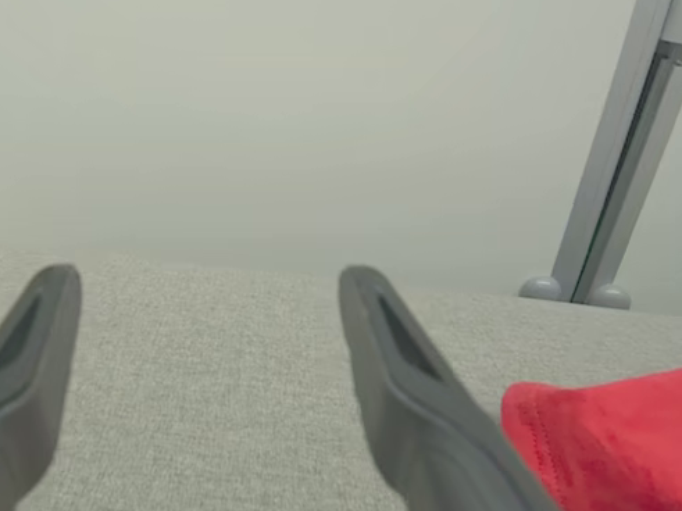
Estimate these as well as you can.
Seen from the camera, which is farther off, the surface at (381, 220) or the surface at (175, 335)? Reply in plain English.

Between the surface at (175, 335) and the surface at (381, 220), the one that lies farther from the camera is the surface at (381, 220).

Can you tell me whether the surface at (370, 252) or the surface at (566, 407) is closer to the camera? Reply in plain English.

Of the surface at (566, 407) and the surface at (370, 252), the one nearer the lens is the surface at (566, 407).

Determine whether the surface at (103, 436) is located at a distance greater than 100 mm from the camera. Answer yes or no.

yes

Depth estimate for the surface at (139, 142), please. Reply in plain English.

The camera is separated from the surface at (139, 142) by 677 mm.

Let me know the depth of the surface at (224, 186). Reply in plain English.

As far as I can tell, the surface at (224, 186) is 702 mm from the camera.

In the actual world, the surface at (224, 186) is how far from the surface at (370, 252)? Reply in plain English.

The real-world distance between the surface at (224, 186) and the surface at (370, 252) is approximately 168 mm.

